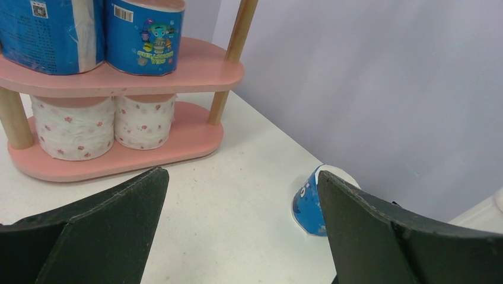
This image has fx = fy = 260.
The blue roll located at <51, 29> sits 30 cm from the gripper's fingertips.
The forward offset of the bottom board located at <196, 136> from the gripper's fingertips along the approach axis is 30 cm.
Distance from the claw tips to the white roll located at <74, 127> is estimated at 35 cm.
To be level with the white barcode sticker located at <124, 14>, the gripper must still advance 25 cm.
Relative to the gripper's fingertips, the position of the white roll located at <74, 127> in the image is higher.
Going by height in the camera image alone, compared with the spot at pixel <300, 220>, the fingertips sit higher.
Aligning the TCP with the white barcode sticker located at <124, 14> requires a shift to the left.
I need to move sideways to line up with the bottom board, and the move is 12 cm to the left.
